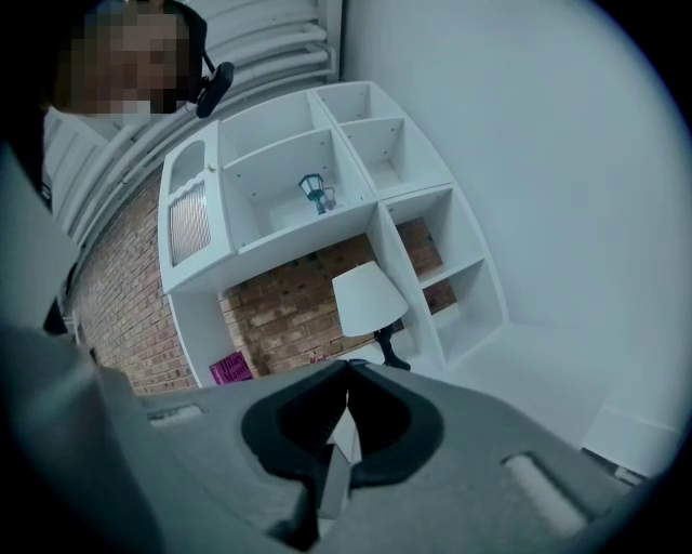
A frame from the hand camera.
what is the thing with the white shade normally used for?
it's normally used to light up a room.

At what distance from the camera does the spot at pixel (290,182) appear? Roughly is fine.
627 mm.

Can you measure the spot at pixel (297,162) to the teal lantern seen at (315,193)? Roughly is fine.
205 mm.

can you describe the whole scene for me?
a wrist or gripper camera is looking at a white shelving unit standing against a brick wall, with a few items on it. the view is tilted and fisheye, with the gripper's dark jaws at the bottom. someone with a blurred-out face is at the top left.

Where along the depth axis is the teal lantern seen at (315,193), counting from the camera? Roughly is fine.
475 mm.

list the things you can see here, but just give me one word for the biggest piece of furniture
shelves

